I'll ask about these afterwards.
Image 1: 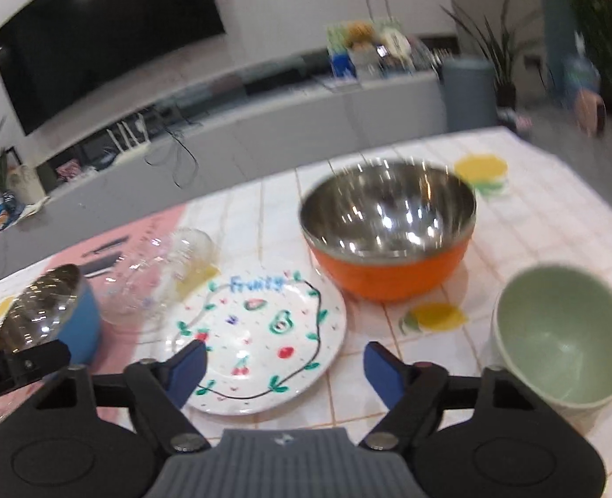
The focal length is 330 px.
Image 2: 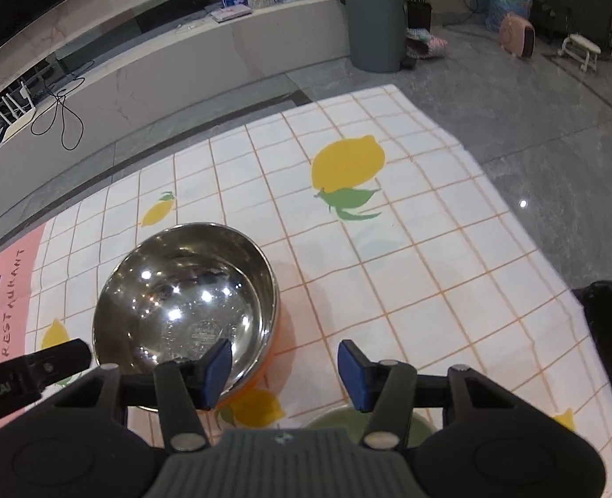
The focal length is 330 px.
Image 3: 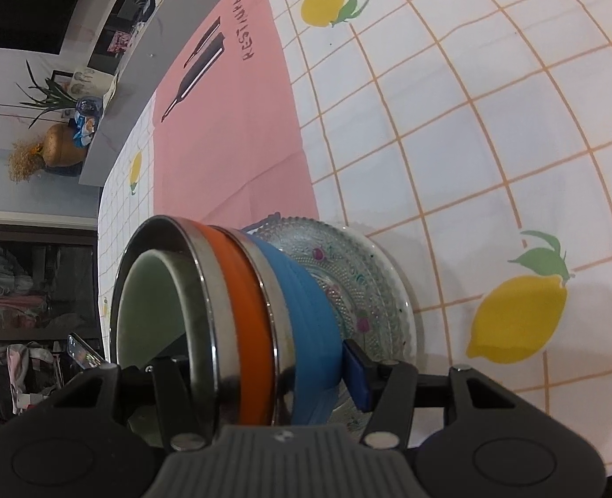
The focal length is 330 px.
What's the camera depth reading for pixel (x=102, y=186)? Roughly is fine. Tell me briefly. 2.2 meters or so.
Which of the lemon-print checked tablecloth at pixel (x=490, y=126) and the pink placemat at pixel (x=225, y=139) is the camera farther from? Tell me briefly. That would be the pink placemat.
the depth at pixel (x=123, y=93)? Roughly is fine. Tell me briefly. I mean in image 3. It's about 1.4 meters away.
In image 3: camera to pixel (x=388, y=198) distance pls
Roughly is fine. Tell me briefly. Its depth is about 0.2 meters.
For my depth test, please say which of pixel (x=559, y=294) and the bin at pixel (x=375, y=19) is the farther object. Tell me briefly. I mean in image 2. The bin at pixel (x=375, y=19), by depth.
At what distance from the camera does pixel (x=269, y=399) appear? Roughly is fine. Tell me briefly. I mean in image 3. It's about 0.1 meters away.
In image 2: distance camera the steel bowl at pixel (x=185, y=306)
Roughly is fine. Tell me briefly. Roughly 0.2 meters from the viewpoint.
